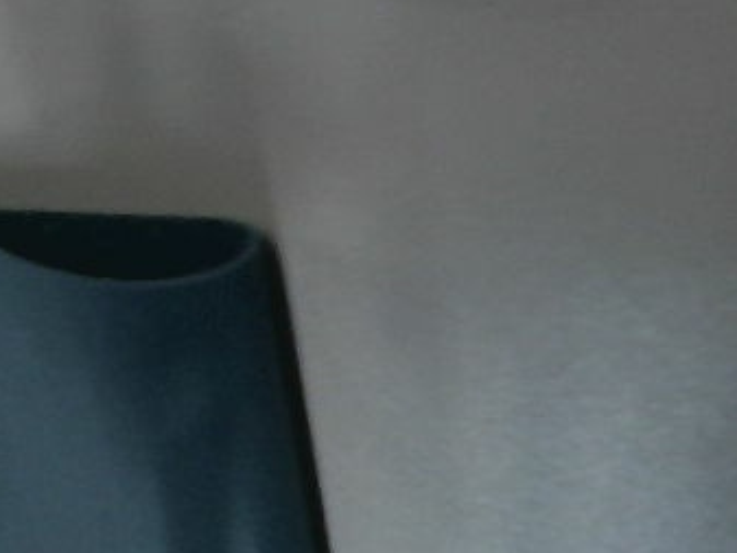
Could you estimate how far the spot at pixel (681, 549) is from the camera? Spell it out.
Seventeen centimetres
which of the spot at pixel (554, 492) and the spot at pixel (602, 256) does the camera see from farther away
The spot at pixel (554, 492)
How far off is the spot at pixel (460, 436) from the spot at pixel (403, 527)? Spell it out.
Three centimetres
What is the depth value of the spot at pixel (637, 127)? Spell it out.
Thirteen centimetres
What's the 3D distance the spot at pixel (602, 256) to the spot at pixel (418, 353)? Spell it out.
Three centimetres
